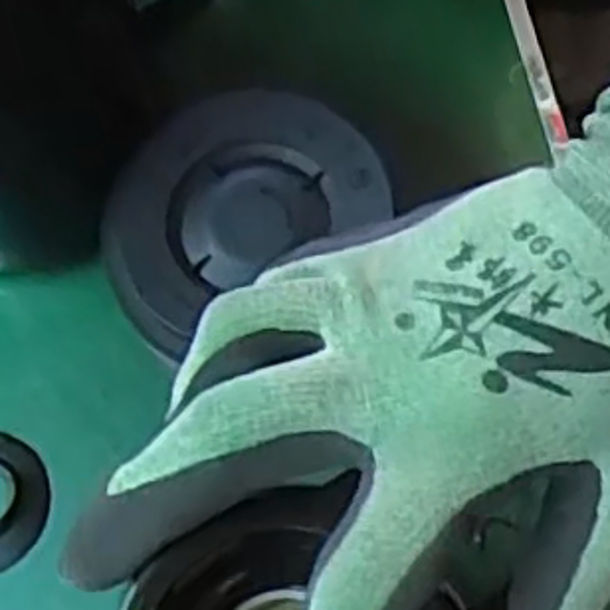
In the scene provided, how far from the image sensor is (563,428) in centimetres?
24.9

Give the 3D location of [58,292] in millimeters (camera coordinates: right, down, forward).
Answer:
(-109, -6, 516)

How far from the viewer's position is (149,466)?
0.870ft

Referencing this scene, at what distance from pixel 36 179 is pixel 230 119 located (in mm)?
86

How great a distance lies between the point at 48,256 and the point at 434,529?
12.16 inches

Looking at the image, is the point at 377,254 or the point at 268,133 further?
the point at 268,133

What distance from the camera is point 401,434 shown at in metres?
0.252

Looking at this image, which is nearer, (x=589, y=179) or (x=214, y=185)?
(x=589, y=179)

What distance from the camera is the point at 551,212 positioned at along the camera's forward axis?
0.266 m

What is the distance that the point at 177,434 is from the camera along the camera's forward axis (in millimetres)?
261

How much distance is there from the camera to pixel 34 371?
512 mm

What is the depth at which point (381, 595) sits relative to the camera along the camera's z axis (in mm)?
244

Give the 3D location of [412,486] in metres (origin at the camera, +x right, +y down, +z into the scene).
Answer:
(0.023, 0.039, 0.247)

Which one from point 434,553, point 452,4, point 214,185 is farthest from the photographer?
point 452,4

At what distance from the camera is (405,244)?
28.3 cm

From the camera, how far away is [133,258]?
0.454 metres

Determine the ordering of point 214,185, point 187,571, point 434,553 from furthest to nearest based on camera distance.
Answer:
point 214,185
point 187,571
point 434,553

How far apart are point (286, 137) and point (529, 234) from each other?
8.48 inches

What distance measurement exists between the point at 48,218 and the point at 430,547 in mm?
304

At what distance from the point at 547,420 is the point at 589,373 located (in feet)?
0.045

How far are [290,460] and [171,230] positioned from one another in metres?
0.218

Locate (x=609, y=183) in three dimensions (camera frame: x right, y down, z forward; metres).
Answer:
(0.070, -0.028, 0.263)

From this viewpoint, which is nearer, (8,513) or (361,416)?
(361,416)
